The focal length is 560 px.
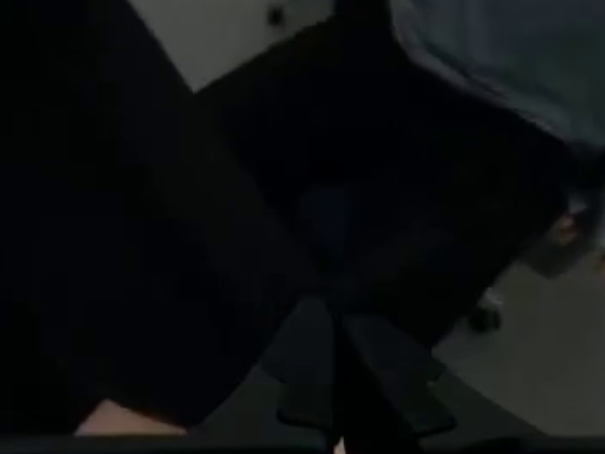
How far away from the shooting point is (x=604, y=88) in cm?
77.5

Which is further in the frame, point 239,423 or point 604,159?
point 604,159

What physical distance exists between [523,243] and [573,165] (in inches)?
7.20

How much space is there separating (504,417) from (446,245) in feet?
2.185

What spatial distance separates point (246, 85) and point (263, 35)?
998 mm

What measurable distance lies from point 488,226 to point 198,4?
129.8 cm

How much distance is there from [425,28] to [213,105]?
1.100 ft

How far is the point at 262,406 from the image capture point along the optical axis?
0.064 metres

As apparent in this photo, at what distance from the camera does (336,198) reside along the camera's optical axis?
771mm

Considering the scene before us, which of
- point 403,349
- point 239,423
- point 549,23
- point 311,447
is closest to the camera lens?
point 311,447

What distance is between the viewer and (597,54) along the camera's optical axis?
0.745m

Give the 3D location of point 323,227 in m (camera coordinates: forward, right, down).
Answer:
(0.748, 0.028, 0.001)

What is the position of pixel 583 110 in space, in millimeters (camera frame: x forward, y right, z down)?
(804, 404, -167)

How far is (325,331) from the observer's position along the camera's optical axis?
88 millimetres

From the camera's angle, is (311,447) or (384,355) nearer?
(311,447)

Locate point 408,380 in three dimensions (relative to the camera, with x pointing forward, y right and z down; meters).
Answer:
(0.071, 0.013, 0.020)

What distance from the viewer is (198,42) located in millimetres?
1607

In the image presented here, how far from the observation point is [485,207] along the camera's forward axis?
759 mm

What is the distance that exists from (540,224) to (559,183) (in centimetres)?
8.6

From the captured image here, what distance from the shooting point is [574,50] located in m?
0.747

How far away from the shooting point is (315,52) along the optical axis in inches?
32.06

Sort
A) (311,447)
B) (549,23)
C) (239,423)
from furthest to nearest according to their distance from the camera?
(549,23)
(239,423)
(311,447)

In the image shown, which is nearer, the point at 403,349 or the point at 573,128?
the point at 403,349
